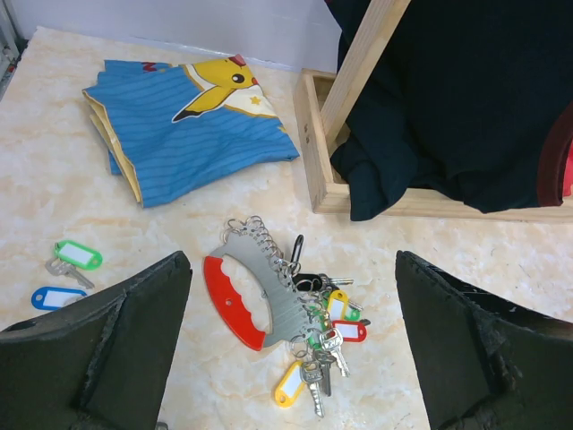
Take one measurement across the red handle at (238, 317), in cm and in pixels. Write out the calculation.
Actual size ≈ 11.4 cm
Opposite edges: (205, 259), (257, 350)
Apparent size = sqrt((257 - 205)^2 + (350 - 259)^2) = 105 px
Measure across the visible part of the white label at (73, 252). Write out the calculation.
Actual size ≈ 3.0 cm
Opposite edges: (62, 248), (90, 260)
Apparent size = sqrt((90 - 62)^2 + (260 - 248)^2) = 30 px
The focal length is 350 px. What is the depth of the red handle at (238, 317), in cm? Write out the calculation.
Depth = focal length * actual size / apparent size = 350 * 11.4 / 105 = 38.0 cm
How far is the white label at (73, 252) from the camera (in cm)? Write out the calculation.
Depth = focal length * actual size / apparent size = 350 * 3.0 / 30 = 35.0 cm
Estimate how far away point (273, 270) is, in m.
0.411
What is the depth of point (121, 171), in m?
0.409
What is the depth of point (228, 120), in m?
0.491
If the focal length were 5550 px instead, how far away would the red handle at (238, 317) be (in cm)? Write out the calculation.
Depth = focal length * actual size / apparent size = 5550 * 11.4 / 105 = 602.6 cm
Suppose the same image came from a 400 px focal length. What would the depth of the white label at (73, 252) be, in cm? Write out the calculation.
Depth = focal length * actual size / apparent size = 400 * 3.0 / 30 = 40.0 cm
